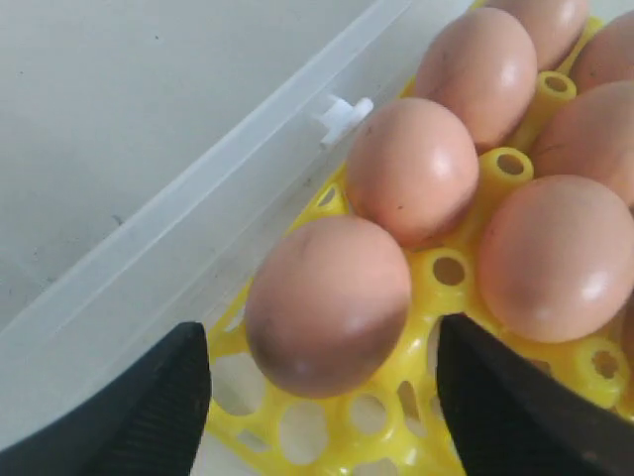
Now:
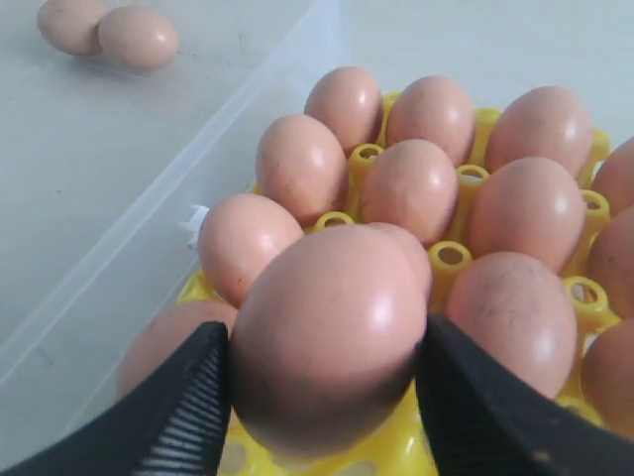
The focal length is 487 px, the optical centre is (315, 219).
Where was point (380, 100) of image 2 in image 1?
[584, 22]
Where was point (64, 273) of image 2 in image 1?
[151, 135]
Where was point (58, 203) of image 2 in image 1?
[149, 50]
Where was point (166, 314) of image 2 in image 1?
[321, 228]
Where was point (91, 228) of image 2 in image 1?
[185, 90]
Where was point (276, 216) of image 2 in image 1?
[459, 138]
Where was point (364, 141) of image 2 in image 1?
[549, 67]
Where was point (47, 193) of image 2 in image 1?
[136, 35]
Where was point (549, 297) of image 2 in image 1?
out of view
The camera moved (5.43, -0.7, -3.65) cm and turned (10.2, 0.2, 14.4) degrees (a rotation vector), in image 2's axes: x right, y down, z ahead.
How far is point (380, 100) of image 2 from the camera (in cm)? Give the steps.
Match in image 1: (584, 22)
Lens distortion: small
With the camera's turn undone = (584, 22) rotated by (-10.2, -0.2, -14.4) degrees = (522, 61)
Shift in x = 522 - 380 = 142 px
Pixels from centre = 522 - 315 = 207 px
Depth = (focal length * move right - pixels from centre * move ahead) / shift = (487 * 5.43 - 207 * (-3.65)) / 142 = (2644.41 - (-755.55)) / 142 = 3399.96 / 142 = 23.9 cm
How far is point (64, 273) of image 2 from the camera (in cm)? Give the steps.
Match in image 1: (151, 135)
Lens distortion: small
With the camera's turn undone = (151, 135) rotated by (-10.2, -0.2, -14.4) degrees = (145, 265)
Shift in x = 145 - 64 = 81 px
Pixels from centre = 145 - 315 = -170 px
Depth = (focal length * move right - pixels from centre * move ahead) / shift = (487 * 5.43 - (-170) * (-3.65)) / 81 = (2644.41 - 620.5) / 81 = 2023.91 / 81 = 25.0 cm
